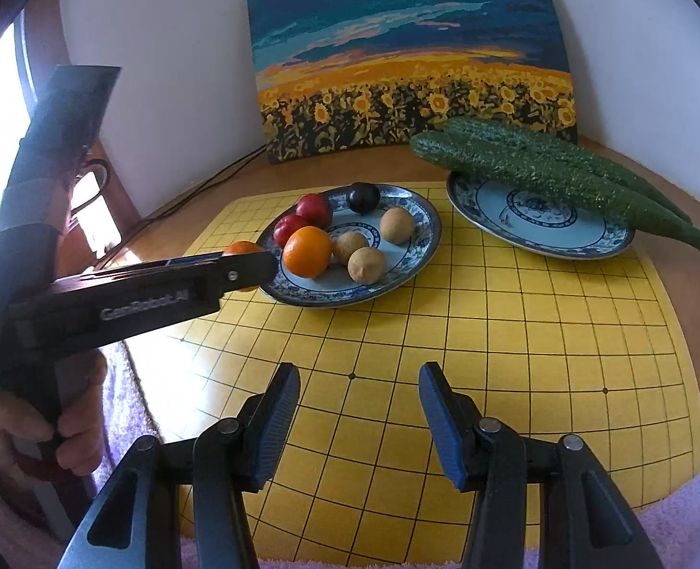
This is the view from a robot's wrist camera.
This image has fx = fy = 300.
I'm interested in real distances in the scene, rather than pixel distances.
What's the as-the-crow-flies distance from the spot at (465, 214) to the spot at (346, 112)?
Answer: around 286 mm
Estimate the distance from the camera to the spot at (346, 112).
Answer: around 379 mm
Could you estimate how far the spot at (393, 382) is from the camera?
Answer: around 144 mm
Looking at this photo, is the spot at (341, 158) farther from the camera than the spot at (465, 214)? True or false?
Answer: true
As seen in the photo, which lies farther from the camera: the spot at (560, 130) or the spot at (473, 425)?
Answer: the spot at (560, 130)
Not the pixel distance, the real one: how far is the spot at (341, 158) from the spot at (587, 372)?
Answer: around 383 mm
